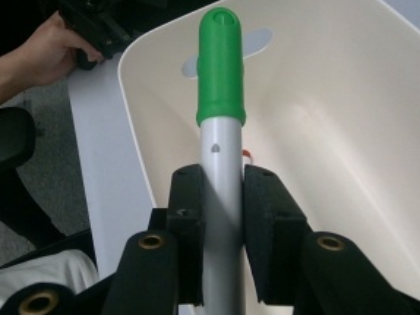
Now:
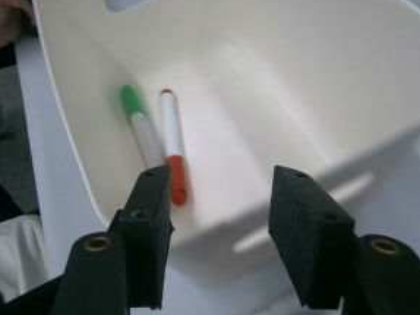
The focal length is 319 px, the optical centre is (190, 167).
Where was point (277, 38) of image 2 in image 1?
[361, 116]
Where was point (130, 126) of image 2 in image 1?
hidden
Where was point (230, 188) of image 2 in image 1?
hidden
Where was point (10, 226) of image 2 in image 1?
[57, 265]
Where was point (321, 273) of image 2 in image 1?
on the gripper
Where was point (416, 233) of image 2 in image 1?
out of view
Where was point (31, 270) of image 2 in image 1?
out of view
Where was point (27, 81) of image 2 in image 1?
[81, 120]
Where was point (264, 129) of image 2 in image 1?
[338, 209]
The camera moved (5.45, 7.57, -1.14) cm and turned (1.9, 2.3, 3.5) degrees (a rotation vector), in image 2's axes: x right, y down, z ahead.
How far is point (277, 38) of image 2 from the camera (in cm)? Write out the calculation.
Match in image 1: (361, 116)
Lens distortion: small
Without the rotation = (361, 116) rotated by (-1.9, -2.3, -3.5) degrees = (341, 118)
Disparity in y = 118 - 38 = 80 px
Pixels from centre = 118 - 167 = -49 px
Depth = (focal length × move down - pixels from centre × move ahead) / disparity = (319 × 7.57 - (-49) × (-1.14)) / 80 = (2414.83 - 55.86) / 80 = 2358.97 / 80 = 29.5 cm
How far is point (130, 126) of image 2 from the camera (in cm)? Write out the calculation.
Match in image 1: hidden, so can't triangulate
Estimated depth ≈ 32.4 cm
